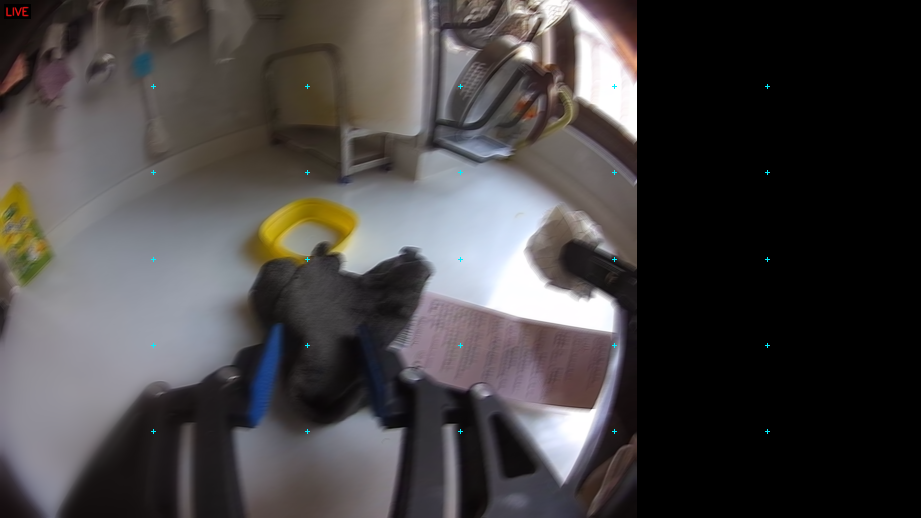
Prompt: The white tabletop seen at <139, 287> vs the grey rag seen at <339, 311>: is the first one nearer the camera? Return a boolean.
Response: False

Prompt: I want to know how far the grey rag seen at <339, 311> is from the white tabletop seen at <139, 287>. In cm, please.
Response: 18.7 centimetres.

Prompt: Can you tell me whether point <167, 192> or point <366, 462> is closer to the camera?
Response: Point <366, 462>.

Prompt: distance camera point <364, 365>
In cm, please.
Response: 9.6 centimetres.

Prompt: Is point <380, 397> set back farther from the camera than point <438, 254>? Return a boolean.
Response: False

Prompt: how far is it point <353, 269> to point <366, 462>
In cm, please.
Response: 13.5 centimetres.

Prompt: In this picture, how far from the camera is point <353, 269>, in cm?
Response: 18.6 centimetres.

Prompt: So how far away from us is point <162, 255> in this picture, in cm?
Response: 21.4 centimetres.

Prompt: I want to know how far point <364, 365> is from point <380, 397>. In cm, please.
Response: 2.6 centimetres.

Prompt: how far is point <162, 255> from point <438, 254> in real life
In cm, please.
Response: 26.4 centimetres.

